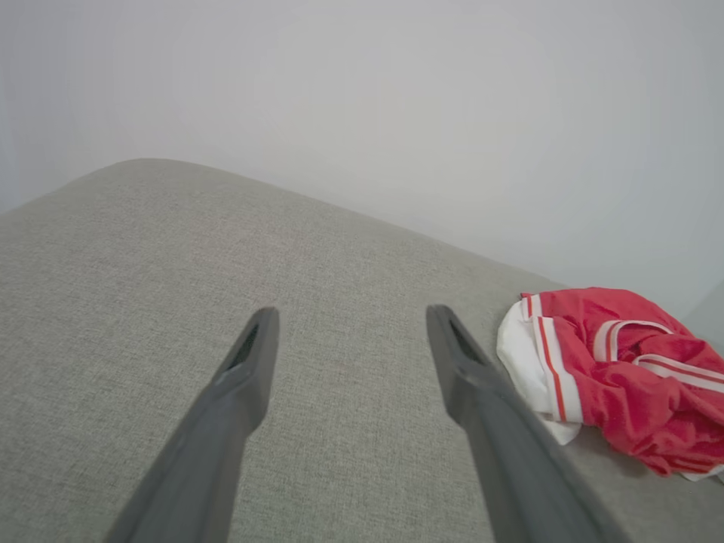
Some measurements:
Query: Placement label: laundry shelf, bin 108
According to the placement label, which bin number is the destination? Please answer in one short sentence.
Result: The destination is bin number 108.
Query: Which of the spot at pixel column 252, row 213 and the spot at pixel column 611, row 188 is at the front, depth-wise? Answer in a sentence.
Result: The closer one is the spot at pixel column 252, row 213.
Query: What's the camera's distance to the spot at pixel column 625, row 431, in inches? Round it. Tell me briefly.
Result: Maybe 9 inches.
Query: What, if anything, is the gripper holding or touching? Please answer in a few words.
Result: Nothing is being held.
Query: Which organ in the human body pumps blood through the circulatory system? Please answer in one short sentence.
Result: The heart pumps blood through the circulatory system.
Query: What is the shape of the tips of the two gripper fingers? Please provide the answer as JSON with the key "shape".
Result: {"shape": "rounded"}
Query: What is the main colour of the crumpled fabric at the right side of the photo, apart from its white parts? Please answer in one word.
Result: Red
Query: Checking: how far is the spot at pixel column 252, row 213 from the garment near column 644, row 377, in inches? Round it. Answer in a sentence.
Result: I'd say 15 inches.
Query: Can you tell how far the garment near column 644, row 377 is from the camera, in inches? Round it. Tell me briefly.
Result: Depth: 10 inches.
